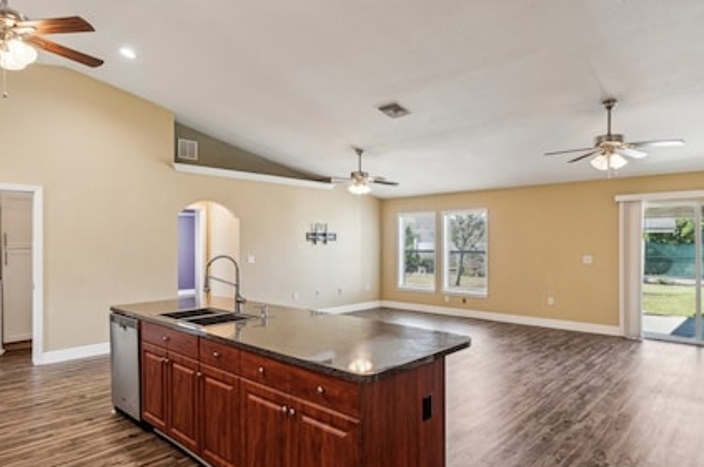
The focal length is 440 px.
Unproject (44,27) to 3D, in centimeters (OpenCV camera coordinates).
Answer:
(-176, -120, 273)

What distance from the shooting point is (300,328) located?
2820 millimetres

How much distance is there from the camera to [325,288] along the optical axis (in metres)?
8.93

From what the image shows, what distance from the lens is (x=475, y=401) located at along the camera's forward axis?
4038 mm

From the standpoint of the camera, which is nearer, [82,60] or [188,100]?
[82,60]

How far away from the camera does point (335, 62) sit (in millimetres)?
4215

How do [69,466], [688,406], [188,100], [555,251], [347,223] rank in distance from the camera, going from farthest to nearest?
[347,223], [555,251], [188,100], [688,406], [69,466]

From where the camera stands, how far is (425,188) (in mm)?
8608

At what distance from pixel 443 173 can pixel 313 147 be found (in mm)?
2238

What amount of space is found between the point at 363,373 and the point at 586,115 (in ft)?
13.4

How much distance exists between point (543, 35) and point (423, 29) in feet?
2.99

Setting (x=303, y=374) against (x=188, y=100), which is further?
(x=188, y=100)

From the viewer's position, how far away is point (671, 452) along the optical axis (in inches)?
115

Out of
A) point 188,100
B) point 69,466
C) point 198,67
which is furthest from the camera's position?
point 188,100

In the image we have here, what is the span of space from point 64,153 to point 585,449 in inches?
252

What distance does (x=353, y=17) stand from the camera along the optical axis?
3.45m

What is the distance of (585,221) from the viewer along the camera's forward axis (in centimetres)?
687

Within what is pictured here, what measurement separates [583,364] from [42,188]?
22.3 ft

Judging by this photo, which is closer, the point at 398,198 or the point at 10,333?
the point at 10,333

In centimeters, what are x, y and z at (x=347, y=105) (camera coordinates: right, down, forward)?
(-3, -149, 515)

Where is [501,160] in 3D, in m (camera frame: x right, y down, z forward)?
(2.25, -1.09, 6.38)

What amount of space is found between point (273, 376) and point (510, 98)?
3574 millimetres

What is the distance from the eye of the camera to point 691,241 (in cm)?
597
